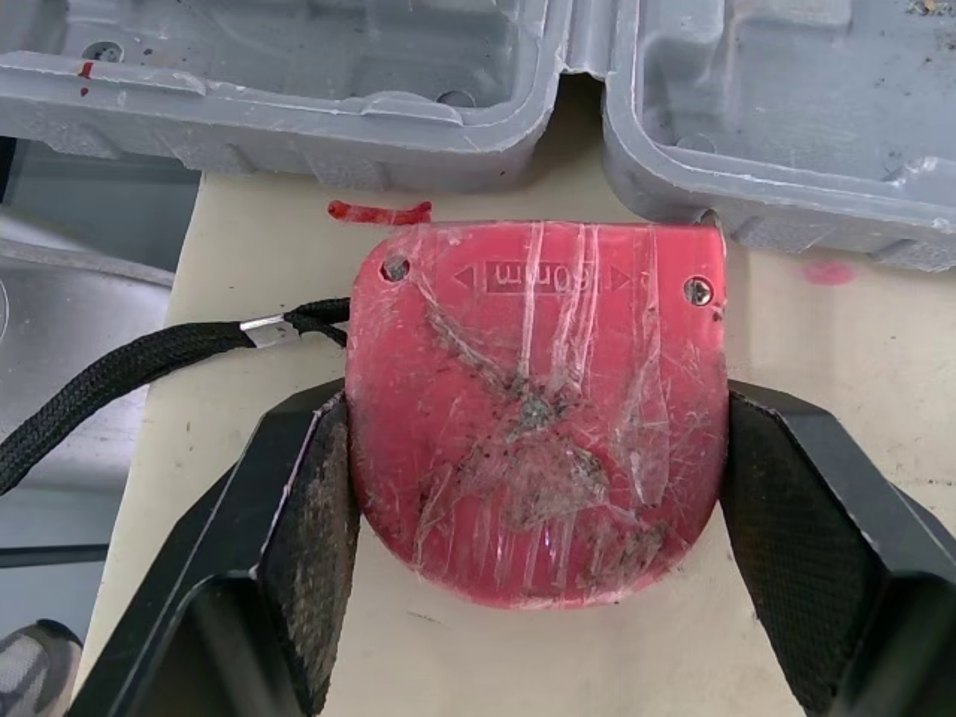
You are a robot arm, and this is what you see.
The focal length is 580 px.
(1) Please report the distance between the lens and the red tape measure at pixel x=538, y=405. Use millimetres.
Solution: 86 millimetres.
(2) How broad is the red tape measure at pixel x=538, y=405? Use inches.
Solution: 2.3 inches.
